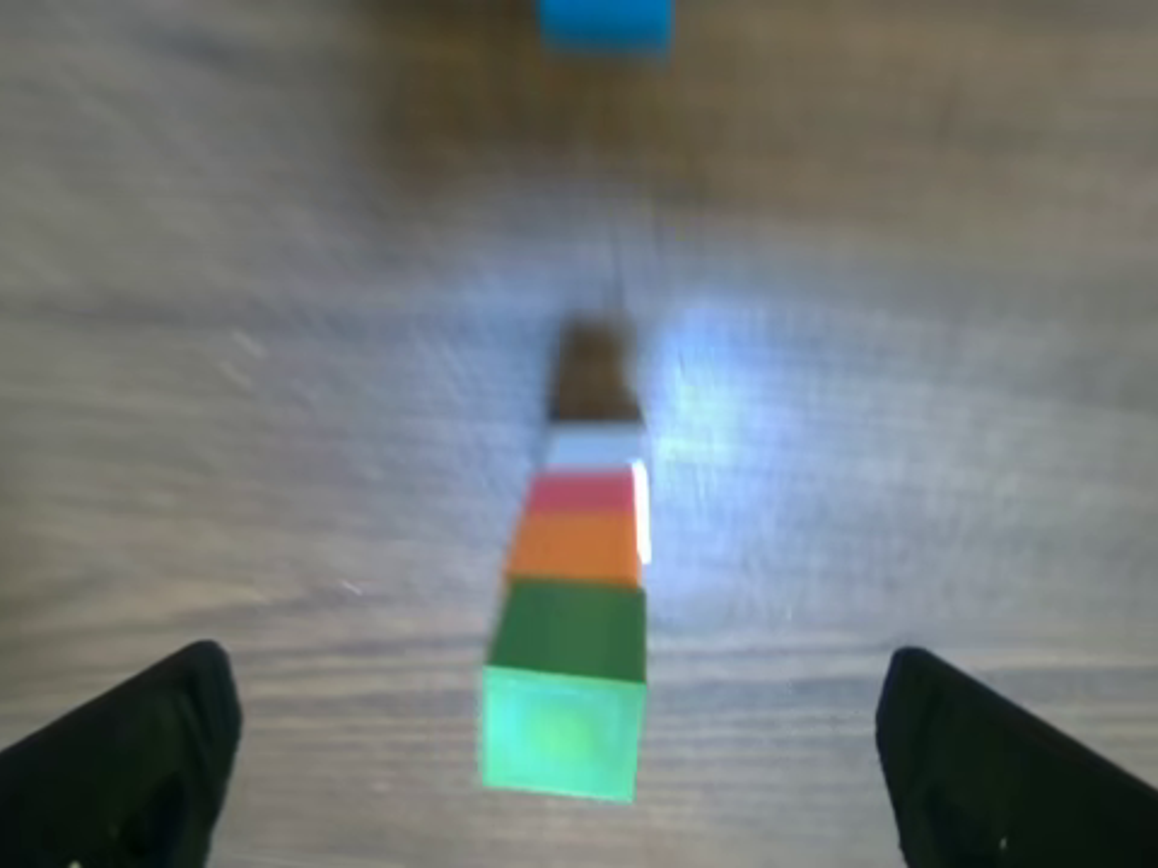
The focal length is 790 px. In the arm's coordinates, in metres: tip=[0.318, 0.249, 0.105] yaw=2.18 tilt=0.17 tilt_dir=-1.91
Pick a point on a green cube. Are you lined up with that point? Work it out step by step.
Green cube: at (565, 726)
Where the gripper would land: (608, 397)
Error right in the picture ≈ -0.001 m
Error up in the picture ≈ -0.025 m
Picture right, in the arm's axes = (cos(yaw), sin(yaw)) = (cos(2.18), sin(2.18)) = (-0.572, 0.820)
Picture up, in the arm's axes = (-sin(yaw), cos(yaw)) = (-0.820, -0.572)
Move = error right × picture right + error up × picture up = -0.001 × (-0.572, 0.820) + (-0.025) × (-0.820, -0.572) = (0.021, 0.013) m
Goal = tip + move = (0.318, 0.249) + (0.021, 0.013) = (0.339, 0.262) m
Length of the move = √(0.021² + 0.013²) = 0.025 m
Lined up (within 0.02 m)? 0.025 ≥ 0.02, so no
